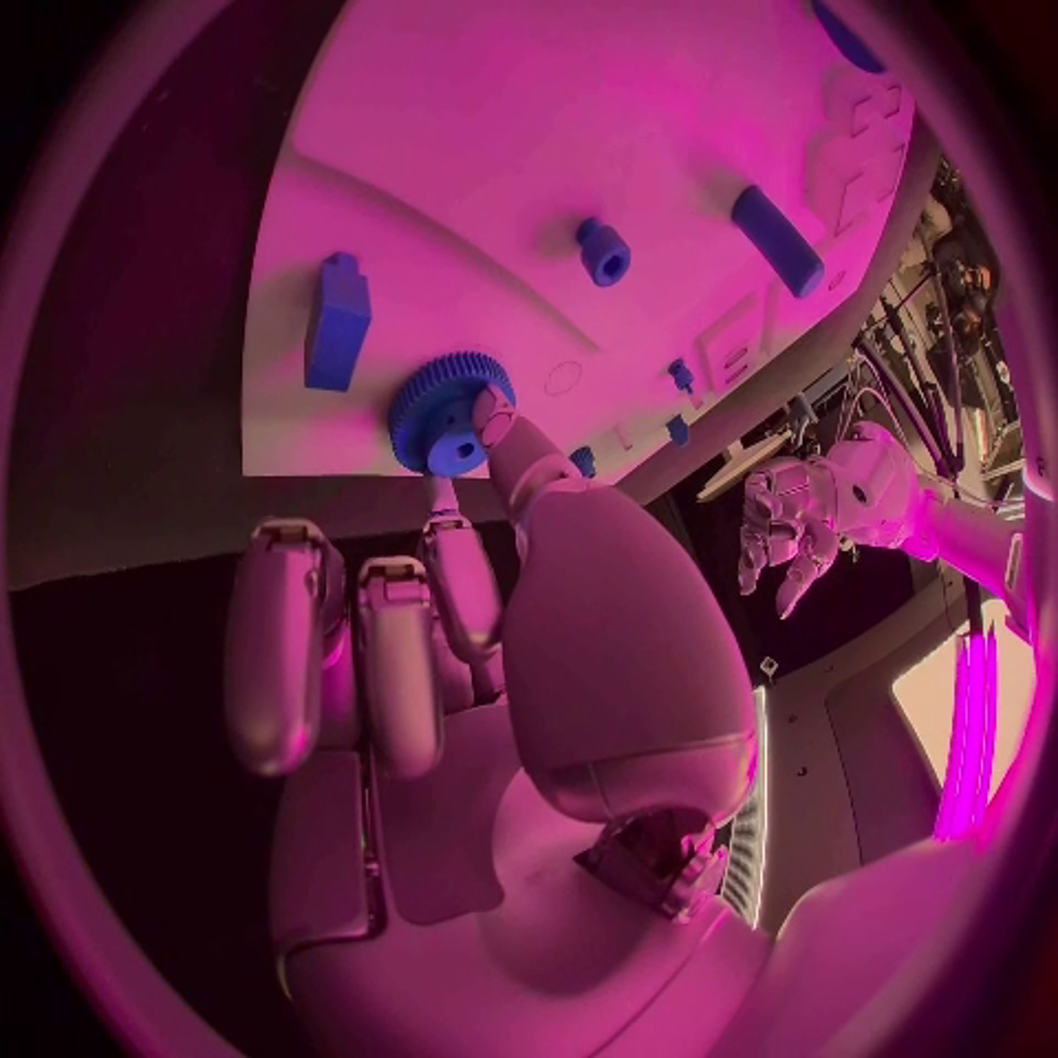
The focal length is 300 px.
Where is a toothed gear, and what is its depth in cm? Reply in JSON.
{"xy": [450, 417], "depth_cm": 11.1}
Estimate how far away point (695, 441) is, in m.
0.41
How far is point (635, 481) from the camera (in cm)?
43.7
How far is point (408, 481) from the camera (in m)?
0.18
